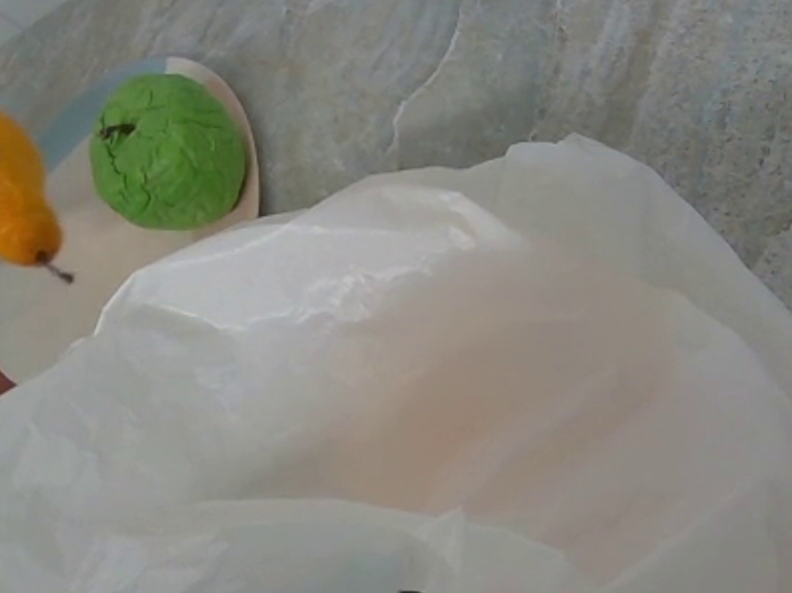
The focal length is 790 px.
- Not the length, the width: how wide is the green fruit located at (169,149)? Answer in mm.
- Maybe 69 millimeters.
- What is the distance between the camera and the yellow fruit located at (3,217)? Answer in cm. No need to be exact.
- It's about 36 centimeters away.
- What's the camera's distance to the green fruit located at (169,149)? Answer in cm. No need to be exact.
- Somewhere near 34 centimeters.
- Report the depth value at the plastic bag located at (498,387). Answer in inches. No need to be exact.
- Somewhere near 9 inches.
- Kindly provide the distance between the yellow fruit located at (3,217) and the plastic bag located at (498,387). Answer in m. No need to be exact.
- Best guess: 0.25 meters.
